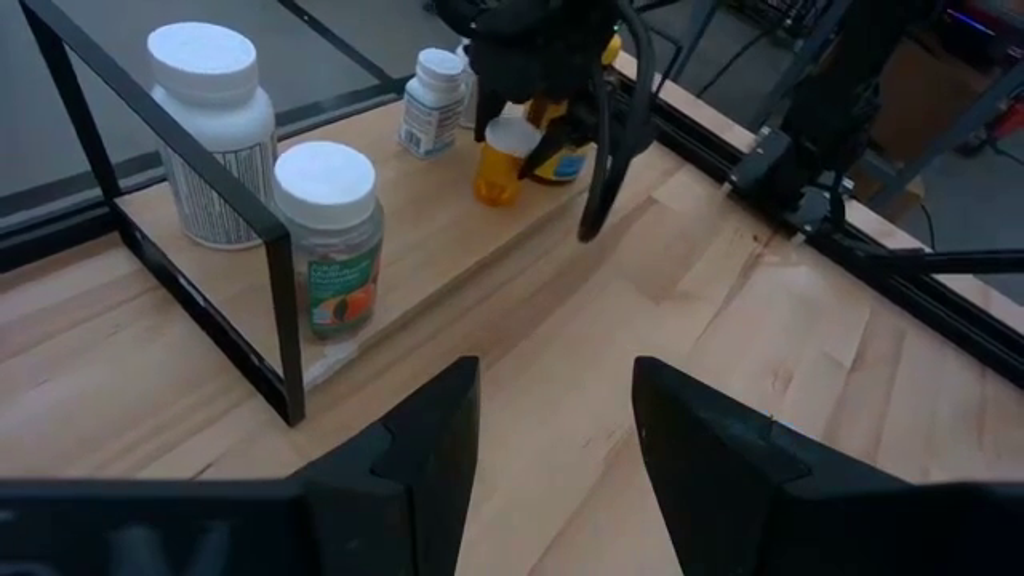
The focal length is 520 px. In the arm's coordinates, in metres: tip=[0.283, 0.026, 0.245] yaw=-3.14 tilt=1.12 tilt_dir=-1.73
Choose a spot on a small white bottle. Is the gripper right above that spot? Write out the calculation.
Small white bottle: pixel (436, 90)
Where the gripper would land: below the picture
Gap right in the picture ≈ -0.039 m
Gap up in the picture ≈ 0.354 m
Picture right, in the arm's axes = (cos(yaw), sin(yaw)) = (cos(-3.14), sin(-3.14)) = (-1.000, -0.002)
Picture up, in the arm's axes = (-sin(yaw), cos(yaw)) = (0.002, -1.000)
Move = gap right × picture right + gap up × picture up = -0.039 × (-1.000, -0.002) + 0.354 × (0.002, -1.000) = (0.040, -0.354) m
New position = tip + move = (0.283, 0.026) + (0.040, -0.354) = (0.323, -0.328) m
Distance to move = √(0.040² + (-0.354)²) = 0.356 m
Lined up (within 0.02 m)? 0.356 ≥ 0.02, so no
